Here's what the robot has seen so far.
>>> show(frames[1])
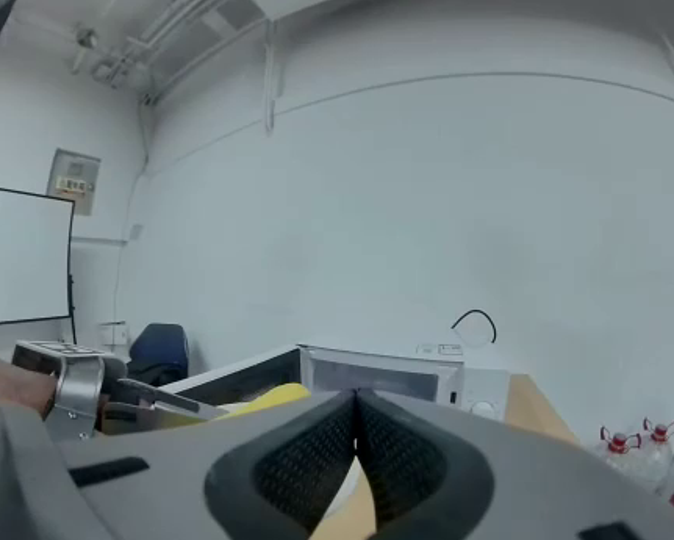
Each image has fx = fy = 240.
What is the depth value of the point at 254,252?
1.250 m
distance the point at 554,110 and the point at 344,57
1.114 m
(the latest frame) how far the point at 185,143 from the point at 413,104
1.755 m
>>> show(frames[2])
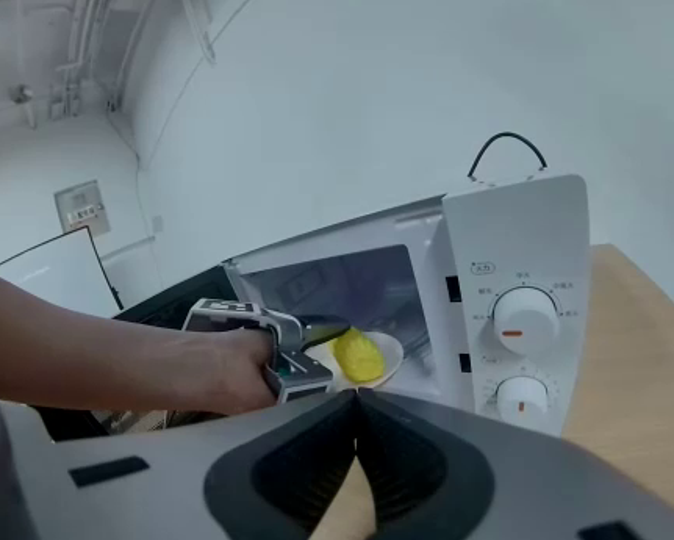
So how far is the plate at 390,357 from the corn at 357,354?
0.054 m
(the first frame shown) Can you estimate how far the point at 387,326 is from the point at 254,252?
0.792 m
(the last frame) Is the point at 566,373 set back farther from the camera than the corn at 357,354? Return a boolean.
False
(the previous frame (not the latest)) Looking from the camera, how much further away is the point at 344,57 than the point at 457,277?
0.242 m
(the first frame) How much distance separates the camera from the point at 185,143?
1.634 m
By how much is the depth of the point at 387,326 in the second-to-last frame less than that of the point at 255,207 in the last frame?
0.146 m
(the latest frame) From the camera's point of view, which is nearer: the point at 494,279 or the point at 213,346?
The point at 494,279
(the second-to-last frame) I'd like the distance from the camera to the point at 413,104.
0.918 m
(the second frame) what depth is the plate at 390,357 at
0.294 m
